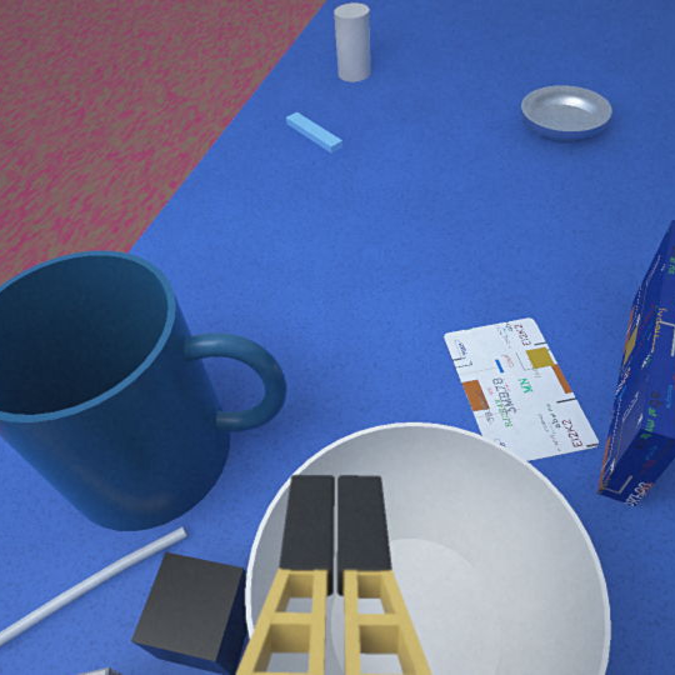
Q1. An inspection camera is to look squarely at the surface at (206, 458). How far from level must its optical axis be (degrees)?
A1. 0

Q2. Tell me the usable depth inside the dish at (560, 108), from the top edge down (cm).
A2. 1.2

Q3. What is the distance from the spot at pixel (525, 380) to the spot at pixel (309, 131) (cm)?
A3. 27.6

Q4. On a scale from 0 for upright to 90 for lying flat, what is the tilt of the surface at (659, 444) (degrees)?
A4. 0

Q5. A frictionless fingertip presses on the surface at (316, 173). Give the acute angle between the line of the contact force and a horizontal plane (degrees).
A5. 90

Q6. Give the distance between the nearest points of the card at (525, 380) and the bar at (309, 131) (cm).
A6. 20.1

